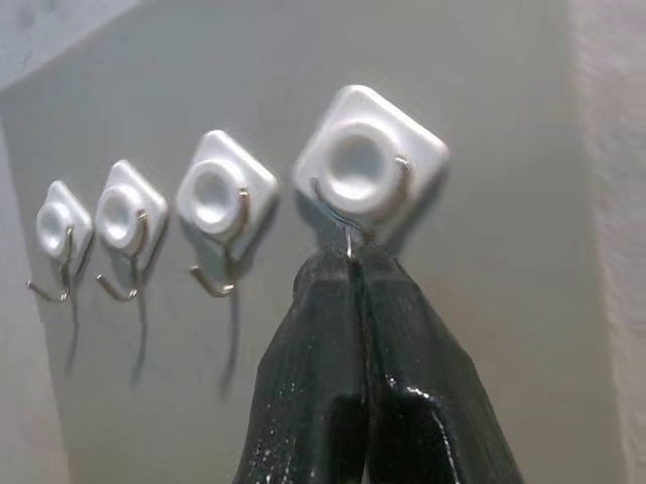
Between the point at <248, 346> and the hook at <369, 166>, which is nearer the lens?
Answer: the hook at <369, 166>
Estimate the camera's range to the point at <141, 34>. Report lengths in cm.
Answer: approx. 17.3 centimetres
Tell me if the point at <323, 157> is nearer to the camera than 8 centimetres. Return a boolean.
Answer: false
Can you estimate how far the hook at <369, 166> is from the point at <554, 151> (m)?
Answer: approx. 0.048 metres
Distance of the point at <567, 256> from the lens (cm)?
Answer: approx. 10.3 centimetres
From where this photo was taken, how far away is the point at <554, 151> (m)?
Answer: approx. 0.102 metres
